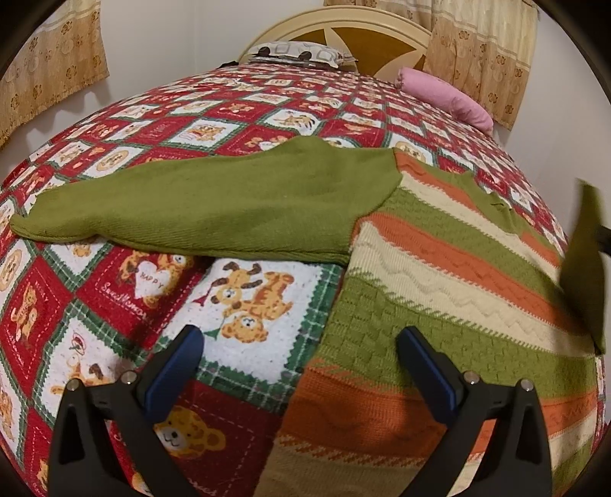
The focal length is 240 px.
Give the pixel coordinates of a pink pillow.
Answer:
(446, 95)

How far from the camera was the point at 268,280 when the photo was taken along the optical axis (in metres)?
0.130

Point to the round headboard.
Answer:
(343, 27)

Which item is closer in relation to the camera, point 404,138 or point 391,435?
point 391,435

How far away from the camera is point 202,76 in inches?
25.48

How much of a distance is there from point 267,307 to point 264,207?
0.217ft

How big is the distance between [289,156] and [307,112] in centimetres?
20.6

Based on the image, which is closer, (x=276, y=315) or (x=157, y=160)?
(x=276, y=315)

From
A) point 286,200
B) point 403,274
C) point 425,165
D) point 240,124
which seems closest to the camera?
point 403,274

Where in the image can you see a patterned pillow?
(294, 53)

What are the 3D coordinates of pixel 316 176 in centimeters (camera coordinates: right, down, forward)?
(1.5, -7.1, 18.8)

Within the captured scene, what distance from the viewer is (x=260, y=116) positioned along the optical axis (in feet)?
0.977

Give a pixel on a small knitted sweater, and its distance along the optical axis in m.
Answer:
(438, 275), 0.137 m

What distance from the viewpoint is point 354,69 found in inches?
44.22

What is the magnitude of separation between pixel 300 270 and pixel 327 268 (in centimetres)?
1.6

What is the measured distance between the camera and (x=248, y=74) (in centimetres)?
66.7

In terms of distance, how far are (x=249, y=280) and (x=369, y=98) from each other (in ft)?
2.180

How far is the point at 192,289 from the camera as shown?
0.127 metres

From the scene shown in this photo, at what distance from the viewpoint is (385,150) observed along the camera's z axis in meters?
0.246

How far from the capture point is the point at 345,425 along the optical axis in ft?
0.253

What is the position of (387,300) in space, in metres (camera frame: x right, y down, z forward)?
(0.047, 0.021, 0.116)
